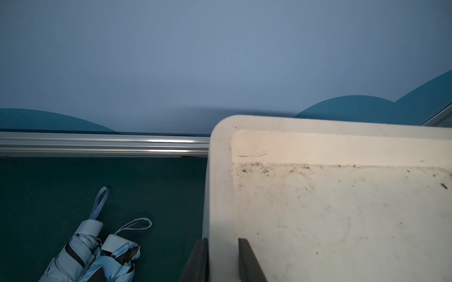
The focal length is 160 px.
Is the light blue umbrella at pixel [71, 263] inside 100 mm of the manipulator's finger tips?
Answer:
no
